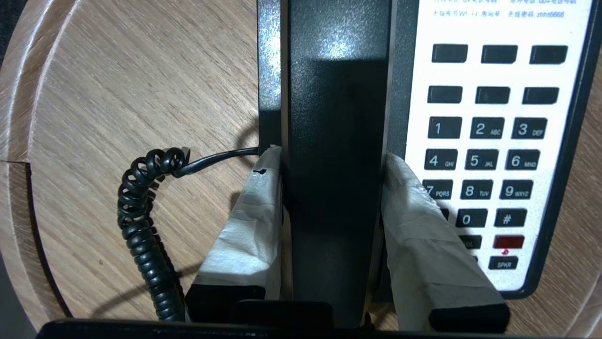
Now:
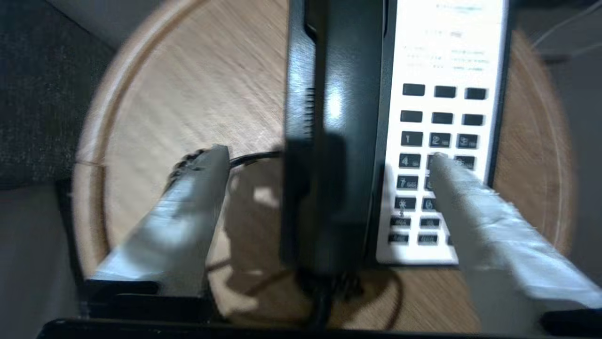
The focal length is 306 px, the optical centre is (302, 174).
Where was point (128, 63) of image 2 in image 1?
[38, 23]
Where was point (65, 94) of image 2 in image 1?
hidden
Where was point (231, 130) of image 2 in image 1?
[186, 112]
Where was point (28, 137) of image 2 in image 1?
out of view
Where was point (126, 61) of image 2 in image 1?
[34, 20]
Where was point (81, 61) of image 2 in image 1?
hidden
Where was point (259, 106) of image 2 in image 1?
[221, 77]
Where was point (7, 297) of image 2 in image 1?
out of view
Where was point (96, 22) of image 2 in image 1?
out of view
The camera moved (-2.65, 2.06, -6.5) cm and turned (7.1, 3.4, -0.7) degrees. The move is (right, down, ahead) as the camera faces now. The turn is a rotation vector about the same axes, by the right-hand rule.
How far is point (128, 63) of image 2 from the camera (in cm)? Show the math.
Match in image 1: (38, 23)
Lens distortion: small
Without the rotation = (38, 23) rotated by (-7.1, -3.4, 0.7) degrees = (22, 58)
Parallax in x = 22 - 128 = -106 px
Pixels from centre = 22 - 302 = -280 px
Depth = (focal length × move right - pixels from centre × move ahead) / parallax = (306 × (-2.65) - (-280) × (-6.5)) / (-106) = (-810.9 - 1820) / (-106) = -2630.9 / (-106) = 24.8 cm
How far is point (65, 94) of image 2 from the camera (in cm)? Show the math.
Match in image 1: hidden, so can't triangulate
Depth by eye ≈ 45.8 cm
